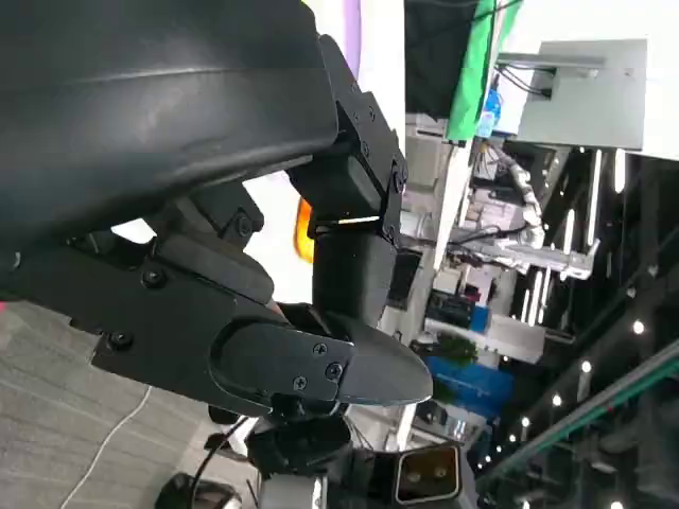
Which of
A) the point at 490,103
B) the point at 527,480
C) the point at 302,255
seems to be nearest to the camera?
the point at 302,255

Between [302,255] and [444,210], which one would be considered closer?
[302,255]

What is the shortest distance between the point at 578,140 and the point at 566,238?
14.131 feet

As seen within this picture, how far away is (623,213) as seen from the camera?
4667mm

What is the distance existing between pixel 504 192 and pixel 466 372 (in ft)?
10.56

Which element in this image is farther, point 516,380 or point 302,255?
point 516,380

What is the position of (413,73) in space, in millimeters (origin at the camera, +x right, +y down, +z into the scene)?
(158, -425, 966)

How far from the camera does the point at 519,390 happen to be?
514.9cm

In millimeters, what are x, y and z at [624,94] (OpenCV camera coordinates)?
(900, -522, 1331)

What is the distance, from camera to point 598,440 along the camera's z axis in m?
3.89

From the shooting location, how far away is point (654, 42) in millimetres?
1877

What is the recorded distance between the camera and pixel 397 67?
618 mm

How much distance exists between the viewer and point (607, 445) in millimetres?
3711

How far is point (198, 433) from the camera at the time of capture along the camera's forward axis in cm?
167.8

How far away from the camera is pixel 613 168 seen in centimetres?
482.1

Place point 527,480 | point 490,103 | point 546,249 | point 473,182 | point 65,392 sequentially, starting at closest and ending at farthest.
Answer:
point 65,392
point 490,103
point 546,249
point 473,182
point 527,480

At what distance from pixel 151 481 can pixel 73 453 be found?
1.440 feet

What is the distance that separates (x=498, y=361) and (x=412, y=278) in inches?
126.02

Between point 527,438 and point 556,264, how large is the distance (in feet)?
11.08

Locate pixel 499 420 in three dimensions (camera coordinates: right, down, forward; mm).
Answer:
(1922, 2064, 5187)

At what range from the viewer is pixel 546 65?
143.5cm

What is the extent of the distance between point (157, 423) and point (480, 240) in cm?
193.8

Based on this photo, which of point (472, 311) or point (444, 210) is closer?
point (444, 210)
